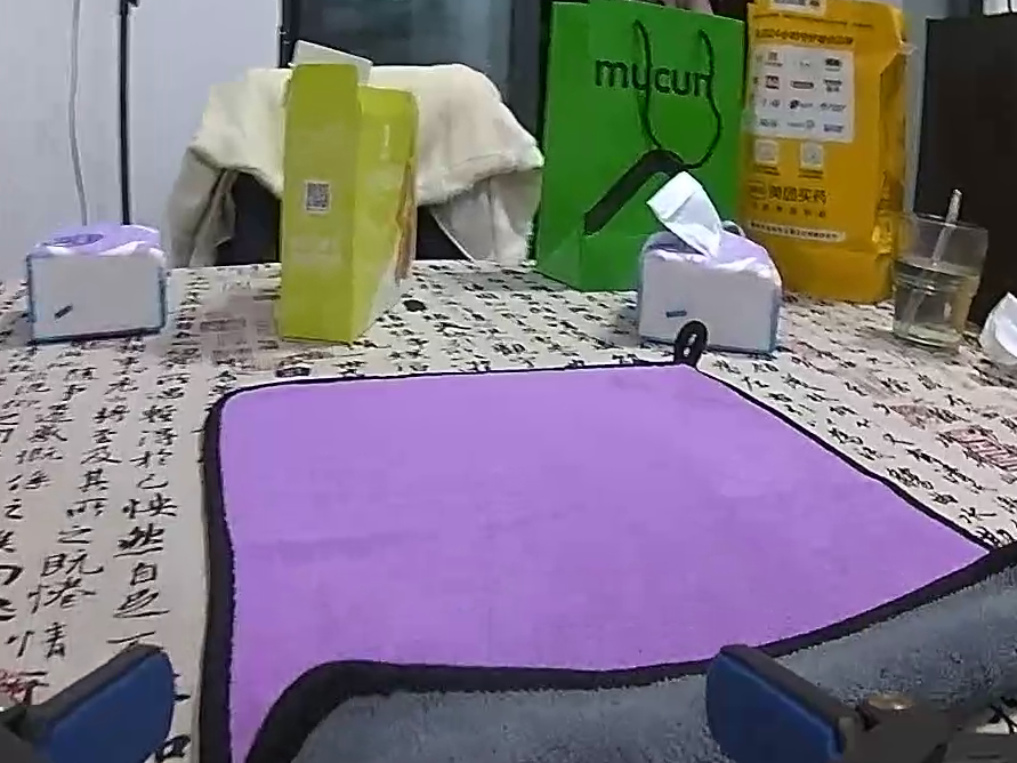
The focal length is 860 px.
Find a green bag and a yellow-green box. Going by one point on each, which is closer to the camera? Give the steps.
Green bag: pixel (646, 80), depth ~ 70.2 cm
Yellow-green box: pixel (347, 158), depth ~ 51.4 cm
Compare the depths: 51.4 < 70.2
Closer: yellow-green box
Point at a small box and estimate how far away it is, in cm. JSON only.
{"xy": [94, 281], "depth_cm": 54.6}
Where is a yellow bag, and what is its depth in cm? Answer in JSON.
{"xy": [823, 153], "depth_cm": 74.5}
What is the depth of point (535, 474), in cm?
35.7
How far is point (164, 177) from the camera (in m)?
1.810
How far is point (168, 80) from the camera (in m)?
1.767
